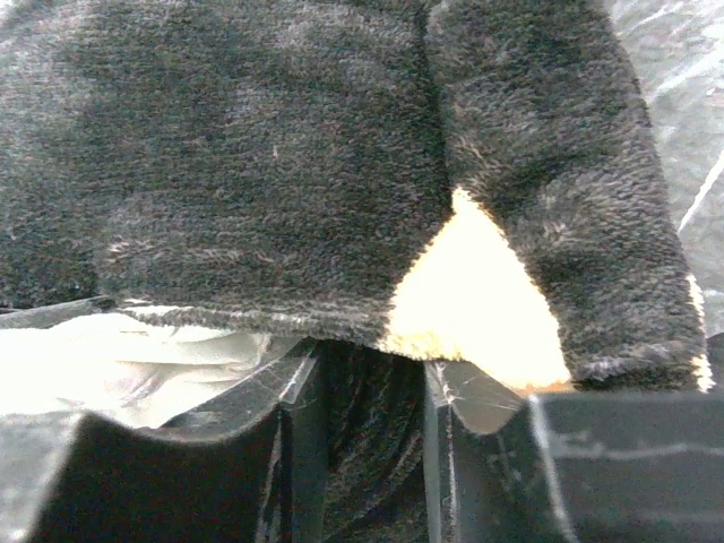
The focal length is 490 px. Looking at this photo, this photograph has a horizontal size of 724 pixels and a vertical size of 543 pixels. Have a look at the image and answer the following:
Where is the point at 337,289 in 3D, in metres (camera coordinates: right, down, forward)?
(-0.005, 0.004, 0.111)

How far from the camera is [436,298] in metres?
0.11

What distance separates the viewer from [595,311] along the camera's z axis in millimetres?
101

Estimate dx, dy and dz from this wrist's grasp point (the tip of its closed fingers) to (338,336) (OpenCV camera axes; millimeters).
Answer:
(-11, -4, -43)

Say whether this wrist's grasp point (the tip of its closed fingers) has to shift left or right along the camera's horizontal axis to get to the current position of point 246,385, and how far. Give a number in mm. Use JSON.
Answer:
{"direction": "left", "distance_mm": 28}

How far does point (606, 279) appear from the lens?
0.10 meters

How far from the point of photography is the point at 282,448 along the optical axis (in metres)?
0.07

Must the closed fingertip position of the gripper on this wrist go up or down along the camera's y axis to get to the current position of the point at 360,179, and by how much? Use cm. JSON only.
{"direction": "up", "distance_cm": 3.9}

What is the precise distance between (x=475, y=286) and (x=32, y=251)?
10.9cm

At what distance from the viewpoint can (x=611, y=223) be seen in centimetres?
8.8

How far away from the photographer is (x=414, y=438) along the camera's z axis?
129 mm

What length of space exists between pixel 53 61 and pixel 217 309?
0.291 ft

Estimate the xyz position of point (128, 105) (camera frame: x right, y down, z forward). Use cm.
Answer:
(-5.9, -4.2, 12.9)

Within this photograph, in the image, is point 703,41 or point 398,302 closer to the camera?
point 398,302

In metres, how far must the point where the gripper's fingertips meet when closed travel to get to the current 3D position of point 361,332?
0.04

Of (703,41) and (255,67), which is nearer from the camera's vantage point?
(255,67)

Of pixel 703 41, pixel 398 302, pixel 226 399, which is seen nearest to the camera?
pixel 226 399

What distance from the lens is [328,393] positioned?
4.66 inches

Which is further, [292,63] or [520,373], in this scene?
[292,63]

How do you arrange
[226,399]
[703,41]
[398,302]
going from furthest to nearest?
[703,41]
[398,302]
[226,399]

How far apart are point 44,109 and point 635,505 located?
0.16 m

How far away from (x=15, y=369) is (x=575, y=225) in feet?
0.40

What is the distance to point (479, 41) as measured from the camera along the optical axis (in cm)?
10.1

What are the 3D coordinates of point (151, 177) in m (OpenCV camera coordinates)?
(-0.051, -0.023, 0.123)

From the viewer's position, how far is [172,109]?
0.414 feet

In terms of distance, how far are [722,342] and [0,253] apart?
0.974 feet

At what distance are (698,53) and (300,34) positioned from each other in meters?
0.28
